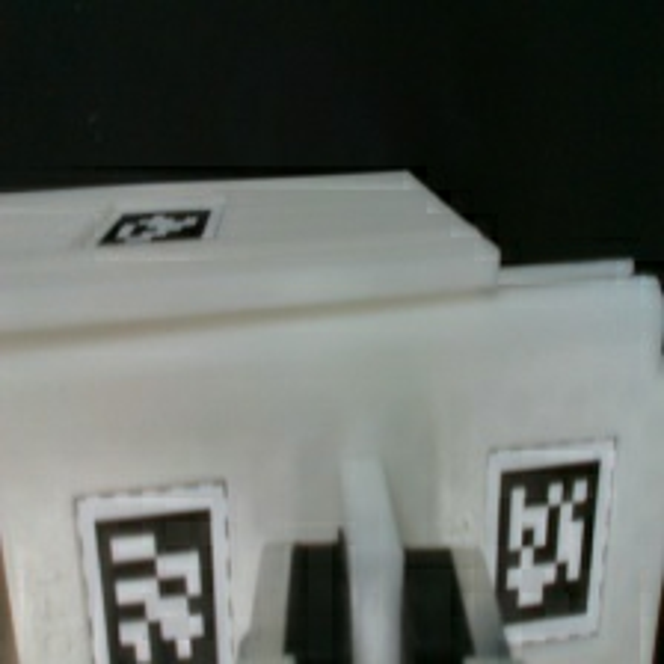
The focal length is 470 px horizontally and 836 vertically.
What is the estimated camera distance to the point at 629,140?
142 mm

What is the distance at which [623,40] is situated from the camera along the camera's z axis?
0.446ft

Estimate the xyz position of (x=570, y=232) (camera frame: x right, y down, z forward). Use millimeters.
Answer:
(72, -16, 144)

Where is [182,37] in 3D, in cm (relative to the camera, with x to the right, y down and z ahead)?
(-4.0, -4.2, 12.1)

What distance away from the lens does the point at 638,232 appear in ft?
0.48

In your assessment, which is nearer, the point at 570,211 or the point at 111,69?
the point at 111,69

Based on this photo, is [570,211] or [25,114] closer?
[25,114]

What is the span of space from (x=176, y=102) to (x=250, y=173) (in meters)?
0.02

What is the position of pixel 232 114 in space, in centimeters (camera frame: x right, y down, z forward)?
(-2.8, -3.2, 12.6)

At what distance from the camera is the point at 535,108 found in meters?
0.14

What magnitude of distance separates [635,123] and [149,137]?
14.1cm

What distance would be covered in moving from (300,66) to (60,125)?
0.06 meters

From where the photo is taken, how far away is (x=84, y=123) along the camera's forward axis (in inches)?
4.79

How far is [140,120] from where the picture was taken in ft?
0.40

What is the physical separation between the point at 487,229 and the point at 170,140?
9.2cm

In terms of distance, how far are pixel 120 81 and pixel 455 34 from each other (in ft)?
0.29

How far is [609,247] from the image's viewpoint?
0.483 feet

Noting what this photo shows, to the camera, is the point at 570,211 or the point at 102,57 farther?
the point at 570,211

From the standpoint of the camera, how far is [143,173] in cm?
12.6

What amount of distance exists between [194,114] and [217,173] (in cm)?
1.0

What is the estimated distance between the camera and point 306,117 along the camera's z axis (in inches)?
5.05
